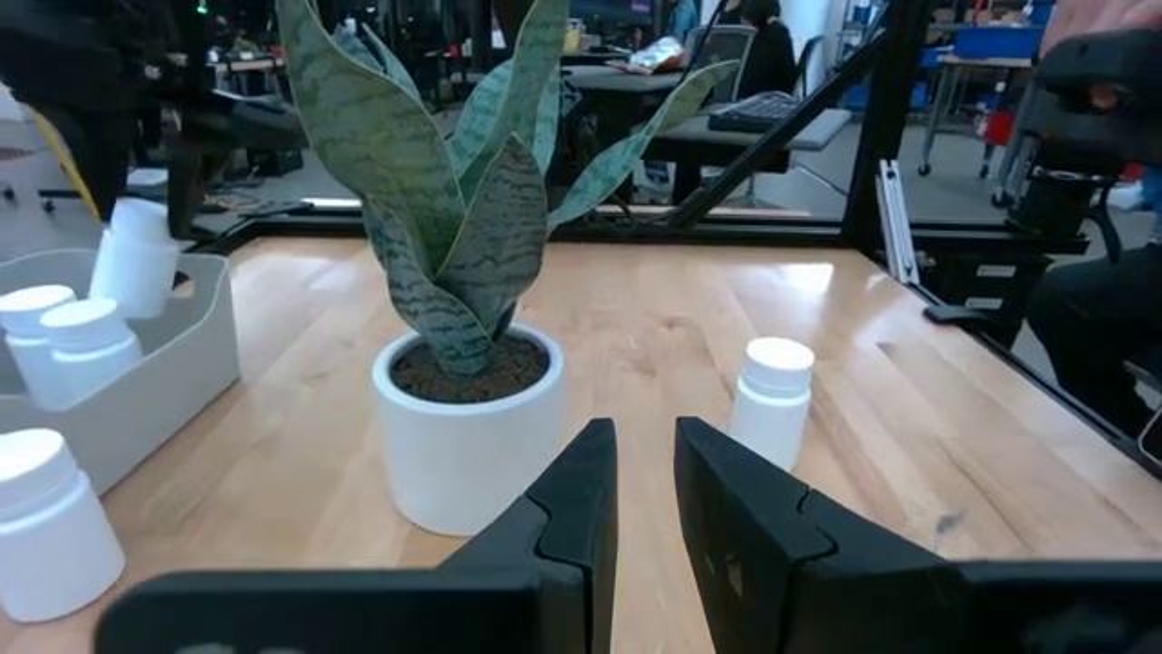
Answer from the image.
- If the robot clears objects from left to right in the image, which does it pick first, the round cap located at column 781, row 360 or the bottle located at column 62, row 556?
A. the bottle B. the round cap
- A
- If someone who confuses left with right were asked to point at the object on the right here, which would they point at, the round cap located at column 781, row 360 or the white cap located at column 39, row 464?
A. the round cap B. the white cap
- B
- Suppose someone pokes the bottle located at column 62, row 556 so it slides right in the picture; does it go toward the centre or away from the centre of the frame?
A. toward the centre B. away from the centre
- A
